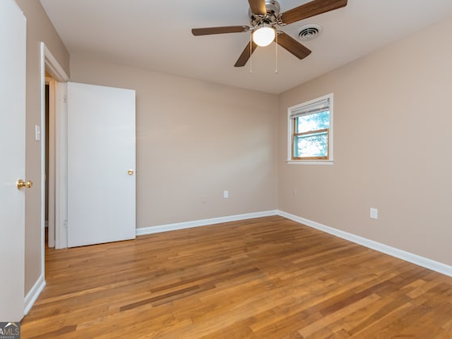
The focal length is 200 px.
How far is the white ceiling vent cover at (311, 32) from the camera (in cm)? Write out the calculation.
Edge pixels: (297, 32), (321, 32)
Physical span ≈ 24.7 cm
Span in the image = 321 − 297 = 24 px
Distance from the camera = focal length × physical span / span in the image = 200 × 24.7 / 24 = 205.8 cm
